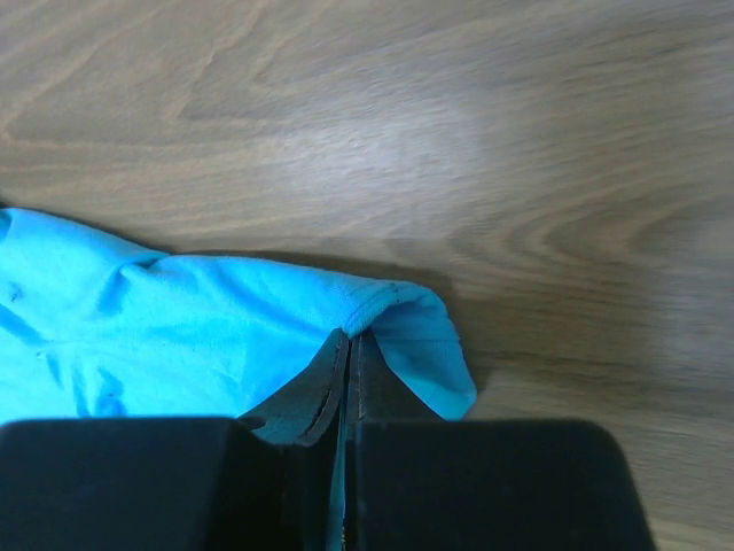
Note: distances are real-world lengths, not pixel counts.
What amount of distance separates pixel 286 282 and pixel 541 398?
10.1 centimetres

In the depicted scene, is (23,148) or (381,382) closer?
(381,382)

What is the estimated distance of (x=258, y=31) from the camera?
0.498 ft

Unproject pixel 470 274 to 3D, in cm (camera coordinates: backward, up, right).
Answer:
(-14.4, 0.1, 3.2)

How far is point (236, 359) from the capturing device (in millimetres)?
207

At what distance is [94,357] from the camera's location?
25.5cm

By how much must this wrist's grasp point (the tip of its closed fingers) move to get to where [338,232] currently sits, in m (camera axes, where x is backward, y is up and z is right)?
(-0.012, 0.036, -0.006)

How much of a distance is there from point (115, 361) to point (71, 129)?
0.12 meters

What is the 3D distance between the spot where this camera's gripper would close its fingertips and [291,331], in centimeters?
4.4

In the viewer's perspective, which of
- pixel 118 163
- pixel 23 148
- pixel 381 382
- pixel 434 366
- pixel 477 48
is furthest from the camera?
pixel 23 148

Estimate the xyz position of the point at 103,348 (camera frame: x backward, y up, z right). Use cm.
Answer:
(-24.9, -3.9, -14.7)

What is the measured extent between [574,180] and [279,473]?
11.0 centimetres

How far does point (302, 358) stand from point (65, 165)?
15.7 cm

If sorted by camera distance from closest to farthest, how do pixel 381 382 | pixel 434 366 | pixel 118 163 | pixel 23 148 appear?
pixel 381 382
pixel 434 366
pixel 118 163
pixel 23 148

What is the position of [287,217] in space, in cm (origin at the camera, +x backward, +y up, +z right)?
(-17.0, 2.3, -3.1)

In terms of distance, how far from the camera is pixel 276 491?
0.05 m

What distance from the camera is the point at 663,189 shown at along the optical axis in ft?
0.37

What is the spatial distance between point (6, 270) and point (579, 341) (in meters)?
0.31

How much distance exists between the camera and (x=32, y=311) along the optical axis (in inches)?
10.71

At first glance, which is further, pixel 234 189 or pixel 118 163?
pixel 118 163

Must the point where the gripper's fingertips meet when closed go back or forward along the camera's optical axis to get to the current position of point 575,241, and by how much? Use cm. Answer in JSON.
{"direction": "back", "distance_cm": 2.3}

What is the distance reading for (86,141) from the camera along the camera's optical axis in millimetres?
211

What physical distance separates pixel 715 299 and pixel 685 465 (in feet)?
0.17

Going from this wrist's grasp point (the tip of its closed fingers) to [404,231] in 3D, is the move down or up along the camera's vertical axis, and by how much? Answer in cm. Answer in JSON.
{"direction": "up", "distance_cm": 3.5}

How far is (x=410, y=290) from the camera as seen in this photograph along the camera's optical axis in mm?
144

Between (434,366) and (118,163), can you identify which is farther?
(118,163)

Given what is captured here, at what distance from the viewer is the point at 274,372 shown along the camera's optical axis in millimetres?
198
